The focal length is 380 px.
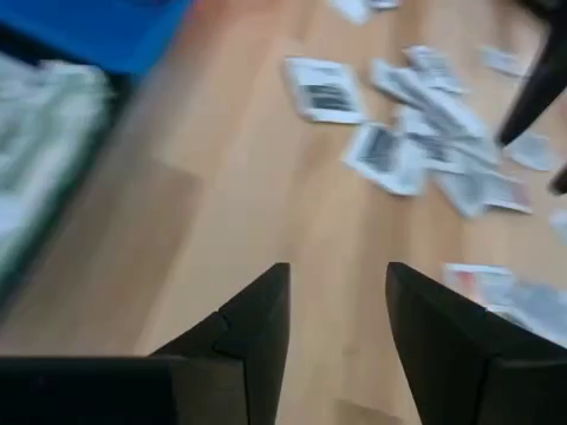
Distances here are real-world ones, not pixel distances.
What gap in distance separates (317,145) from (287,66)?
0.067 metres

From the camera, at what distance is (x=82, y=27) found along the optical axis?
214 millimetres

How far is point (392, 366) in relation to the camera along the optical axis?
196mm

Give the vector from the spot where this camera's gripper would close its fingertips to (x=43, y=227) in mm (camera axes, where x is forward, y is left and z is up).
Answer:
(12, 90, 16)

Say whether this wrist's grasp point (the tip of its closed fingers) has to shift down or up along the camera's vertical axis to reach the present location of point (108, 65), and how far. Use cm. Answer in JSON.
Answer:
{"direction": "up", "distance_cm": 7.4}

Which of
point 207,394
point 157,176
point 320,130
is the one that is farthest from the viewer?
point 320,130

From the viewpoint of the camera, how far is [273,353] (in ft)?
0.260

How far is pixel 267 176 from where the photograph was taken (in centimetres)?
22.1

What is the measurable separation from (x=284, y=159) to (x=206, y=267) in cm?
8.3

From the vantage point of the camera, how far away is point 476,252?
258mm

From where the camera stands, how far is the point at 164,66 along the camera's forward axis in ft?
0.751

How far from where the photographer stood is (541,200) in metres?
0.317

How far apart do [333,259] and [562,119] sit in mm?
364

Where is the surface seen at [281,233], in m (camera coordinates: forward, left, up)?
(0.208, 0.001, -0.011)

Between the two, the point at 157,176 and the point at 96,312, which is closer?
the point at 96,312

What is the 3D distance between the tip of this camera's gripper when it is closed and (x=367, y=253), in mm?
119

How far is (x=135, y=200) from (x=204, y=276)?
49mm

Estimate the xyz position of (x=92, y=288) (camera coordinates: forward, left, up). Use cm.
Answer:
(16.2, 7.9, -3.2)

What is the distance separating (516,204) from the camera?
11.67 inches

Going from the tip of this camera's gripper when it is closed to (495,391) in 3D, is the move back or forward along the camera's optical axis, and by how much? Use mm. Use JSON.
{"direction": "back", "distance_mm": 54}

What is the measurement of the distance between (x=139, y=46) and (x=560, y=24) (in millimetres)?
184

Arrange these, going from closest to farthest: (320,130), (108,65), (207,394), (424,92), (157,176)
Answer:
(207,394) → (108,65) → (157,176) → (320,130) → (424,92)

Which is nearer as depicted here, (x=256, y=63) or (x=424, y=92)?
(x=256, y=63)

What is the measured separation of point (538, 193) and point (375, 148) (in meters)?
0.171

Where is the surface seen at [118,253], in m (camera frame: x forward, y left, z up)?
(0.172, 0.072, -0.018)

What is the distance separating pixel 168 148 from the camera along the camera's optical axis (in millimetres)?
205

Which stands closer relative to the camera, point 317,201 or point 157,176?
point 157,176
